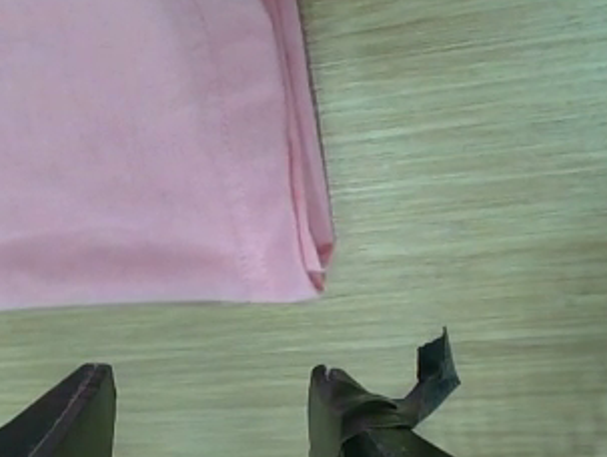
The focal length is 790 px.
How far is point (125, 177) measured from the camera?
226 millimetres

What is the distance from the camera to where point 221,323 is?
25.3 cm

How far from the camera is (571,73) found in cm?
20.1

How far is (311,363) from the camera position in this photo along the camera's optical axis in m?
0.258

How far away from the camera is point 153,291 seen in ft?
0.803

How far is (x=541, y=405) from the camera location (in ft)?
0.838

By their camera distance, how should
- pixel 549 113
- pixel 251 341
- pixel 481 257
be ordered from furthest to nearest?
pixel 251 341 → pixel 481 257 → pixel 549 113

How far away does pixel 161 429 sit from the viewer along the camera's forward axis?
0.281 meters

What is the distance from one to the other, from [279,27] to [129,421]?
15.7 centimetres

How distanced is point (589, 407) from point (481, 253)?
6.8 centimetres

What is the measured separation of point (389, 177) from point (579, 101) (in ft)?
0.167

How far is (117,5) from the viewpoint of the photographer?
0.655 ft

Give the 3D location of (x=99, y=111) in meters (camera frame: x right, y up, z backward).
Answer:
(-0.057, 0.032, -0.216)

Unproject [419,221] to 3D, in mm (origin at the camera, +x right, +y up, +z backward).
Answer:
(32, 2, -227)

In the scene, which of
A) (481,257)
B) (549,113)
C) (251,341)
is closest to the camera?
(549,113)

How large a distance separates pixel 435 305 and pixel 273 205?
5.9 cm

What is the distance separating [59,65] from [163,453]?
152mm

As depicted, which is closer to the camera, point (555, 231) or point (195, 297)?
point (555, 231)

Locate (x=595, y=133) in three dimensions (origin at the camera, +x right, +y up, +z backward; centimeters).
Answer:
(7.3, 2.4, -20.8)

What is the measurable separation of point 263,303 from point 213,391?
4.3 centimetres

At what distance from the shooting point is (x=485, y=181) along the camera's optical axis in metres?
0.218

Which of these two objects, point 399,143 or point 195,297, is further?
point 195,297
